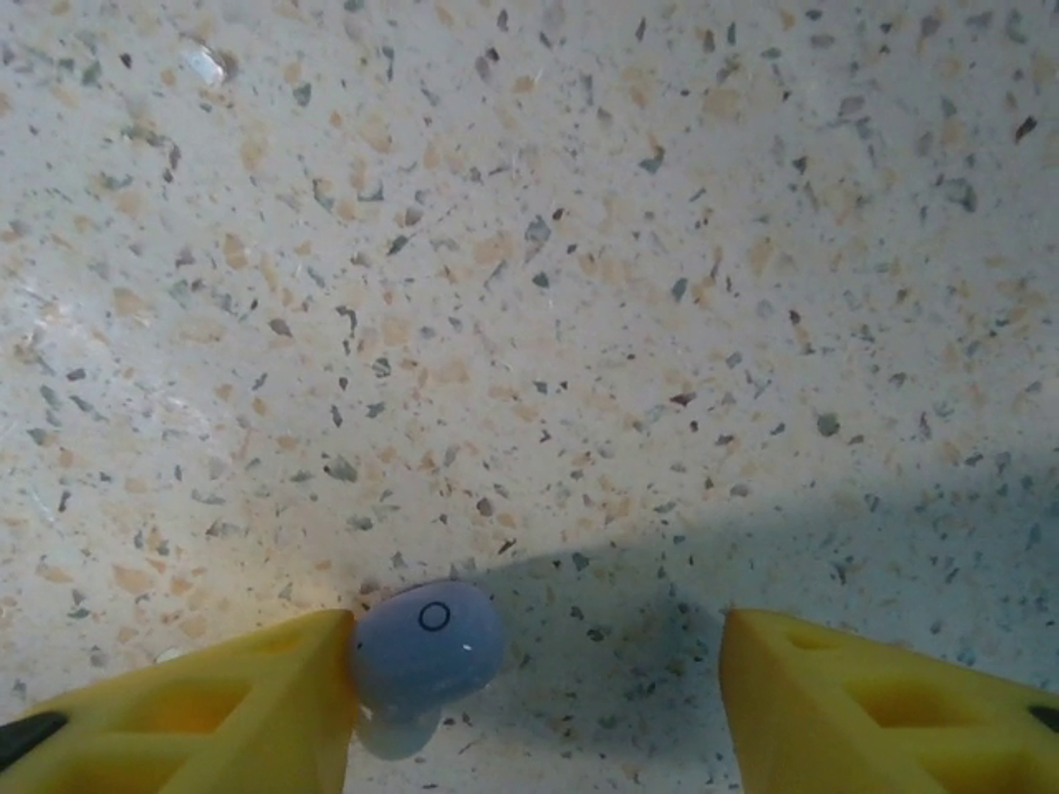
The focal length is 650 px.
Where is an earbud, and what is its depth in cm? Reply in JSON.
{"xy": [427, 636], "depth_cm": 8.4}
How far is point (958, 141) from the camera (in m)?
0.088
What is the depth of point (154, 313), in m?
0.082
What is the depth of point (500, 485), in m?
0.092
